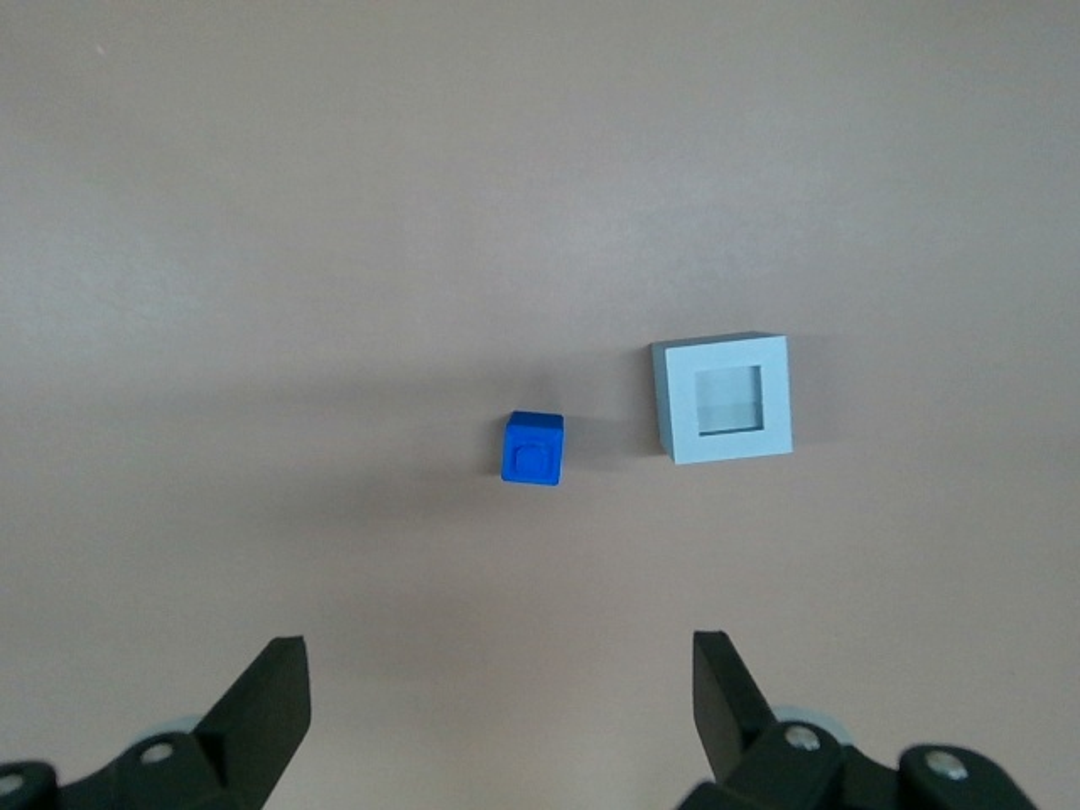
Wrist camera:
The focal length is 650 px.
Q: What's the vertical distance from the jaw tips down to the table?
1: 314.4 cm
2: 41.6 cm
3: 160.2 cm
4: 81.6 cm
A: 2
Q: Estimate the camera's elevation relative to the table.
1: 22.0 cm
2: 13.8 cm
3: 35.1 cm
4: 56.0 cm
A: 4
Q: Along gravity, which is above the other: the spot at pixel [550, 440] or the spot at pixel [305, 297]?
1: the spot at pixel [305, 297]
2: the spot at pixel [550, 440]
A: 2
